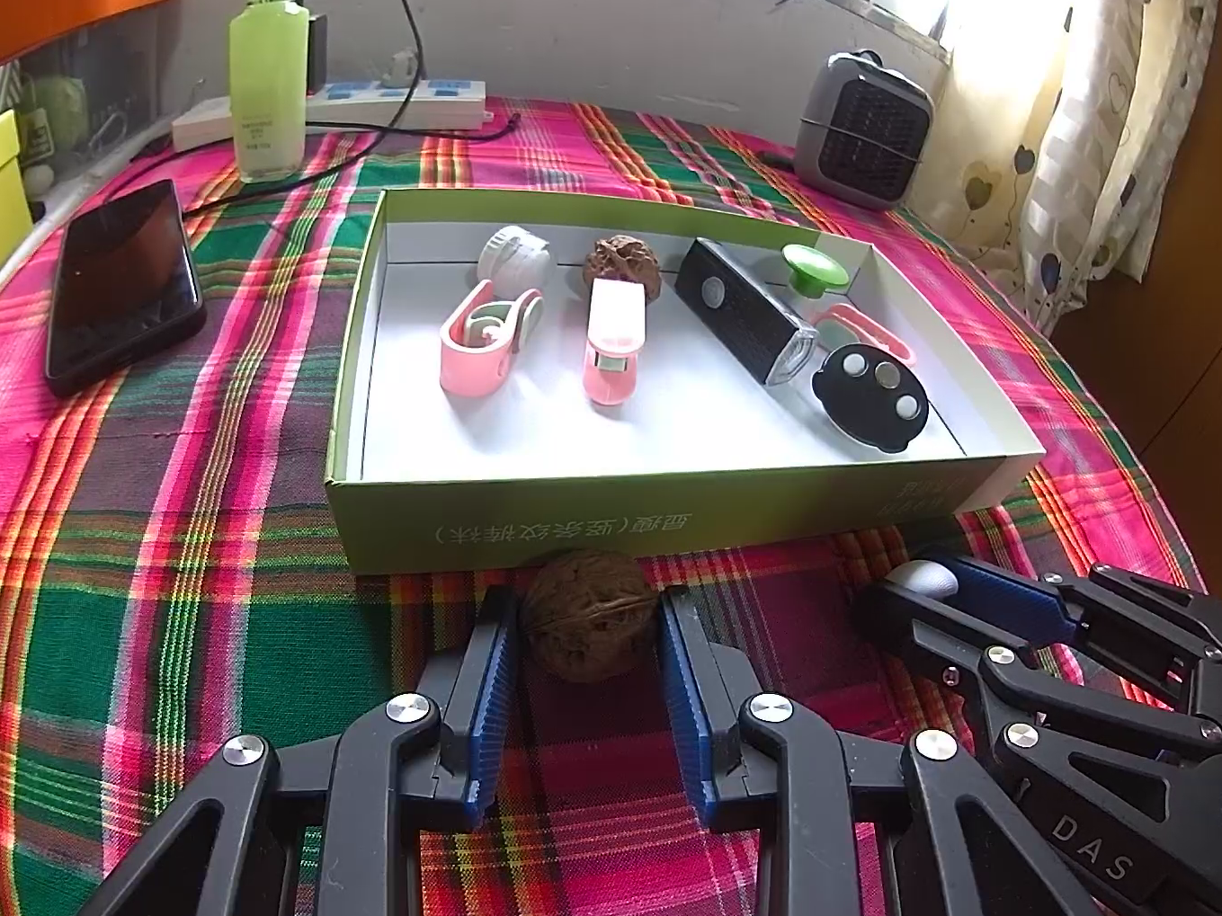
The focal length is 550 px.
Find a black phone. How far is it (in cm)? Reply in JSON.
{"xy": [124, 283], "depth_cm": 16.6}
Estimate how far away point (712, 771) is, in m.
0.069
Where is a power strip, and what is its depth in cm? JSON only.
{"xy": [389, 99], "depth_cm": 32.0}
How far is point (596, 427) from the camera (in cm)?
17.1
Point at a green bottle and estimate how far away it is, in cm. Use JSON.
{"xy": [268, 67], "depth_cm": 21.1}
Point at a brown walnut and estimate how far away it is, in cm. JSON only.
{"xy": [587, 616], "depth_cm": 10.7}
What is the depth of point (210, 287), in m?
0.188
